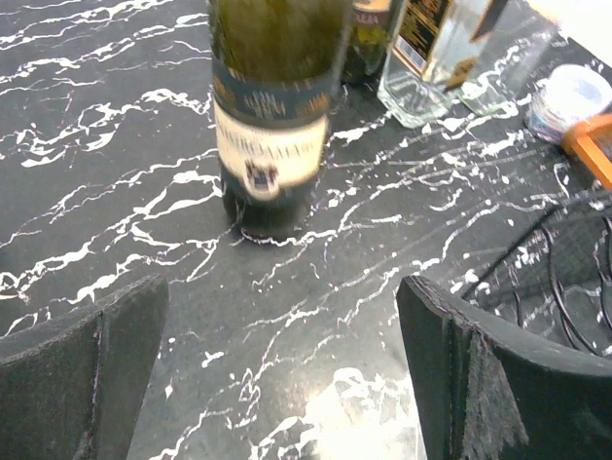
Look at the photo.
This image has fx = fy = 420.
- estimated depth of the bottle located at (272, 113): 23.1 cm.
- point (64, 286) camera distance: 31.2 cm.
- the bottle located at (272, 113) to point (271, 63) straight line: 2.9 cm.
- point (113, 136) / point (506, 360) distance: 39.2 cm.
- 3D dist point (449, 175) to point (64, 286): 34.1 cm.
